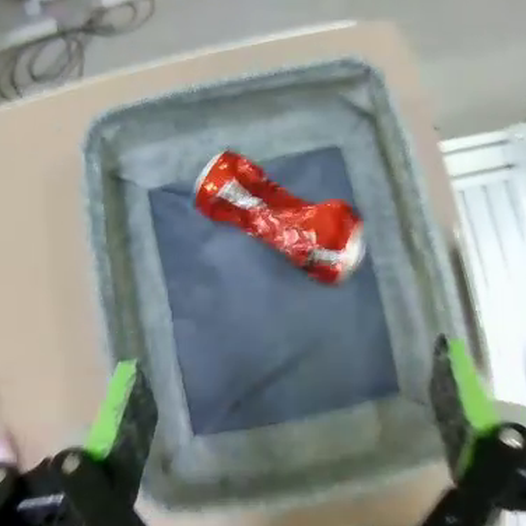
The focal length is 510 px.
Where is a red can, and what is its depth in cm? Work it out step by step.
Position in the image: (280, 220)
Edges: (205, 169), (361, 259)
Size in pixels = √((361 - 205)² + (259 - 169)²) = 180 px
True size ≈ 12.8 cm
Distance from the camera = focal length · true size / size in pixels = 510 · 12.8 / 180 = 36.3 cm
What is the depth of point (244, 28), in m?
1.407
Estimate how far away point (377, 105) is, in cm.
35.0
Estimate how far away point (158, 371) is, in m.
0.380
